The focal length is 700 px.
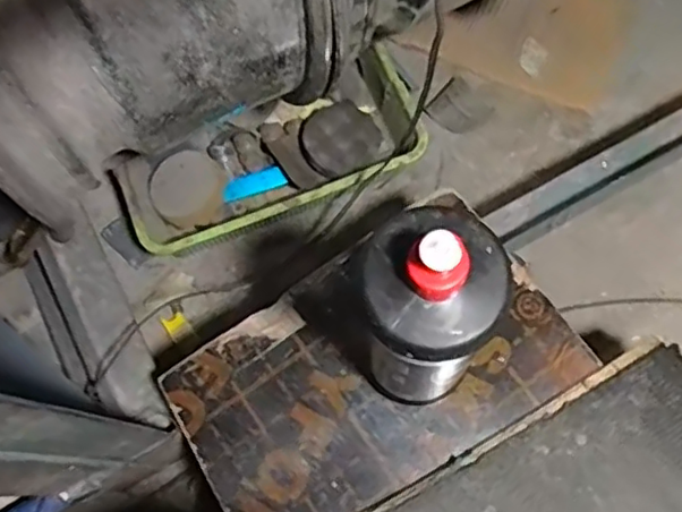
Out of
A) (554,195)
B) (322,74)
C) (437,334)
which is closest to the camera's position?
(437,334)

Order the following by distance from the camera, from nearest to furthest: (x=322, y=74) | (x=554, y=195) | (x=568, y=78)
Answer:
(x=322, y=74), (x=554, y=195), (x=568, y=78)

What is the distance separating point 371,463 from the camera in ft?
1.81

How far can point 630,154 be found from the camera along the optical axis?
0.69 m

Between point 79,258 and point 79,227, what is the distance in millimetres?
34

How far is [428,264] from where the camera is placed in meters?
0.32

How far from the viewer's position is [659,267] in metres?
0.78

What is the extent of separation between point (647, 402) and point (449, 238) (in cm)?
32.2

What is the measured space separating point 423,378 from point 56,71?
1.083 feet

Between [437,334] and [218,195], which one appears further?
[218,195]

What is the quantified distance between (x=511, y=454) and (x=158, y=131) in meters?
0.35

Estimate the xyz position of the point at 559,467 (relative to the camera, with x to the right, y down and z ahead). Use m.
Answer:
(0.166, 0.161, 0.536)

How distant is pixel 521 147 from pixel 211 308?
15.82 inches

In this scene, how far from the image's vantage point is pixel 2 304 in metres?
0.65

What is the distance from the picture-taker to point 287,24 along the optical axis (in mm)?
455

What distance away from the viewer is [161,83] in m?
0.44

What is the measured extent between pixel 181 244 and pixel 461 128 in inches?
14.05

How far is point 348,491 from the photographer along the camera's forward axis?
54.9 centimetres

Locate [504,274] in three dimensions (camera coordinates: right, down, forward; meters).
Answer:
(0.083, 0.009, 0.357)

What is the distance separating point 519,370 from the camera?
571 mm

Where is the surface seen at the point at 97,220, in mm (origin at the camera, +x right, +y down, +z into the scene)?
(-285, -42, 826)

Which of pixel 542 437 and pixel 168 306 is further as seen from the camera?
pixel 168 306

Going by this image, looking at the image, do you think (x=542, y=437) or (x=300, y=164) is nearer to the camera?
(x=542, y=437)
